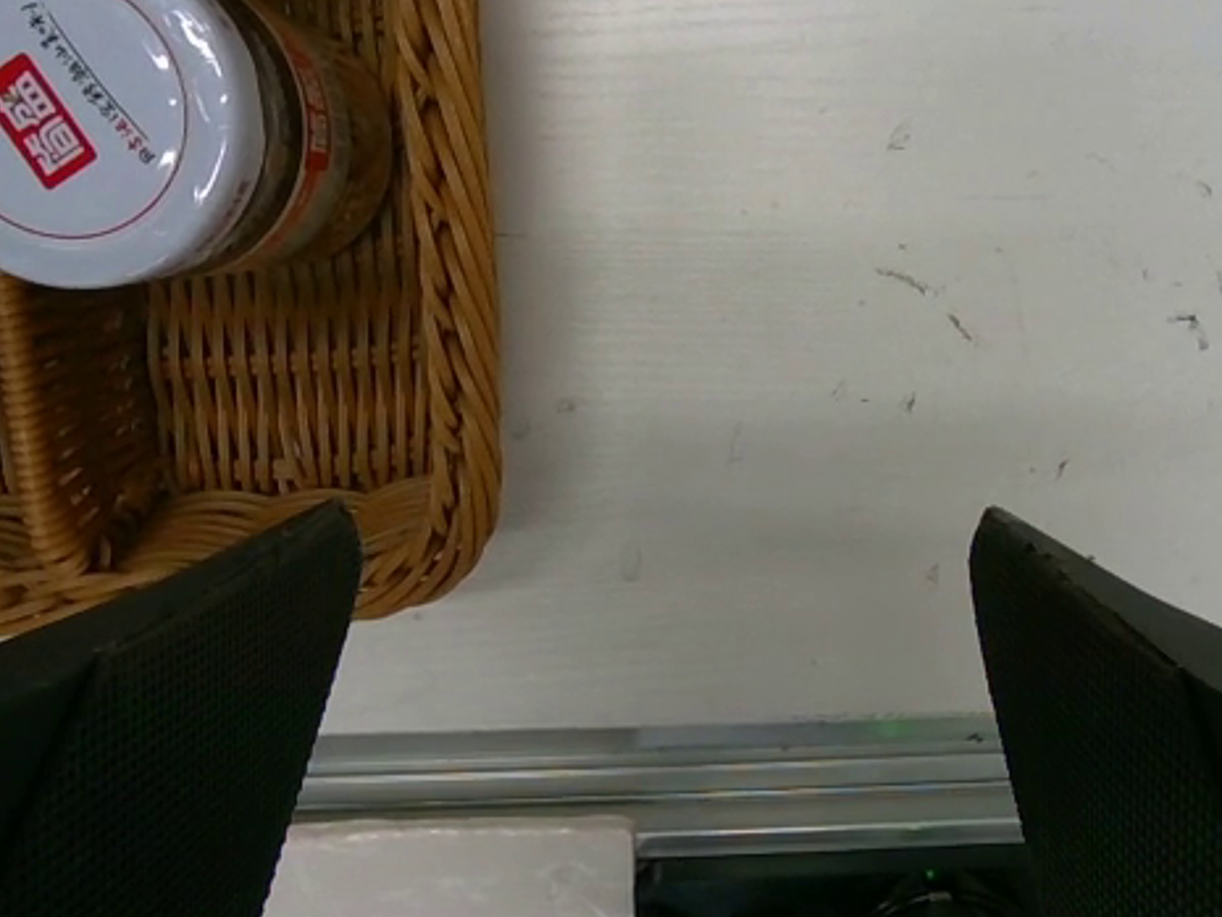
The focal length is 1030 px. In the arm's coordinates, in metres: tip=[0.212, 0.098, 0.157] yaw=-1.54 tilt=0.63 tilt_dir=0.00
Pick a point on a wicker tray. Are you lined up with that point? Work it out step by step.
Wicker tray: at (77, 442)
Spot straight below the gripper: (671, 342)
Offset right in the image ≈ -0.144 m
Offset up in the image ≈ -0.017 m
Image right, in the arm's axes = (cos(yaw), sin(yaw)) = (cos(-1.54), sin(-1.54)) = (0.031, -1.000)
Image up, in the arm's axes = (-sin(yaw), cos(yaw)) = (1.000, 0.031)
Move = offset right × image right + offset up × image up = -0.144 × (0.031, -1.000) + (-0.017) × (1.000, 0.031) = (-0.021, 0.143) m
Target = tip + move = (0.212, 0.098) + (-0.021, 0.143) = (0.191, 0.241) m
Length of the move = √((-0.021)² + 0.143²) = 0.145 m
Lined up (within 0.02 m)? 0.145 ≥ 0.02, so no
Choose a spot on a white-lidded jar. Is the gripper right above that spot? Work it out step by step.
White-lidded jar: at (106, 124)
Spot straight below the gripper: (671, 342)
Offset right in the image ≈ -0.095 m
Offset up in the image ≈ 0.057 m
Image right, in the arm's axes = (cos(yaw), sin(yaw)) = (cos(-1.54), sin(-1.54)) = (0.031, -1.000)
Image up, in the arm's axes = (-sin(yaw), cos(yaw)) = (1.000, 0.031)
Move = offset right × image right + offset up × image up = -0.095 × (0.031, -1.000) + 0.057 × (1.000, 0.031) = (0.054, 0.097) m
Target = tip + move = (0.212, 0.098) + (0.054, 0.097) = (0.266, 0.195) m
Length of the move = √(0.054² + 0.097²) = 0.111 m
Lined up (within 0.02 m)? 0.111 ≥ 0.02, so no
